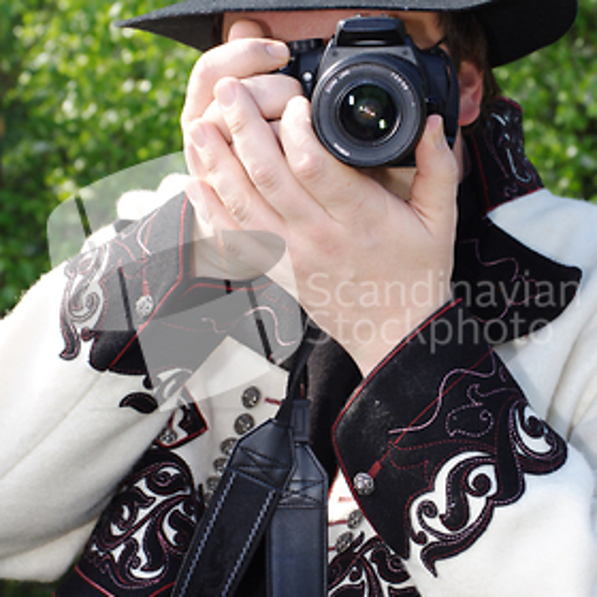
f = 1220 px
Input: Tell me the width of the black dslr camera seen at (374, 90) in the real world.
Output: 11.3 centimetres
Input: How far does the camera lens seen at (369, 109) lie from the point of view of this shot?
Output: 75.9 centimetres
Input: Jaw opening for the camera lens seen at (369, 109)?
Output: 7.1 centimetres
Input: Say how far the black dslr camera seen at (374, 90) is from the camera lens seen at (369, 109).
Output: 1.8 centimetres
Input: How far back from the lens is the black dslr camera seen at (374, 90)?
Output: 77.0 centimetres
